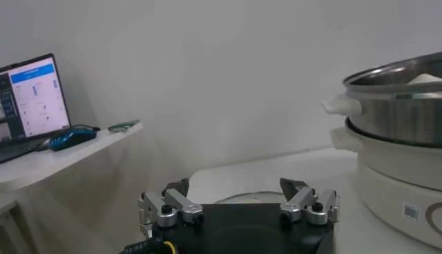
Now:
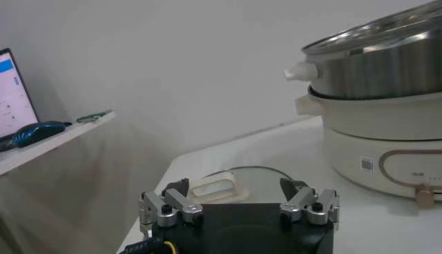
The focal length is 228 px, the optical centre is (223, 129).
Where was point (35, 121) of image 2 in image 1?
[67, 123]
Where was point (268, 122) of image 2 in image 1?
[293, 146]
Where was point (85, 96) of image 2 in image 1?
[115, 104]
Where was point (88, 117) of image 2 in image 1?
[118, 126]
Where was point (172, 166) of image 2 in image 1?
[192, 181]
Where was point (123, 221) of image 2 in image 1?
[136, 228]
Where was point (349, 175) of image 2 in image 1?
[387, 218]
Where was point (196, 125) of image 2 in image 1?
[220, 141]
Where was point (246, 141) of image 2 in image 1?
[270, 163]
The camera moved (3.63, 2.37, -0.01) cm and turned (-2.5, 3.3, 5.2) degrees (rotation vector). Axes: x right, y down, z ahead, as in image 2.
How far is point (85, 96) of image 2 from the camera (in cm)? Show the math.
Same point in image 1: (115, 104)
Lens distortion: small
With the camera's turn undone = (115, 104) rotated by (2.5, -3.3, -5.2) degrees = (96, 104)
Disparity in x = 96 - 85 = 11 px
Pixels from centre = 96 - 223 = -127 px
Depth = (focal length × move right - pixels from centre × move ahead) / disparity = (228 × 3.63 - (-127) × (-0.01)) / 11 = (827.64 - 1.27) / 11 = 826.37 / 11 = 75.1 cm
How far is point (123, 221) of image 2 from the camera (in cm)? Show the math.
Same point in image 1: (136, 228)
Lens distortion: small
With the camera's turn undone = (136, 228) rotated by (2.5, -3.3, -5.2) degrees = (131, 227)
Disparity in x = 131 - 123 = 8 px, too small to triangulate
Depth by eye ≈ 89.5 cm
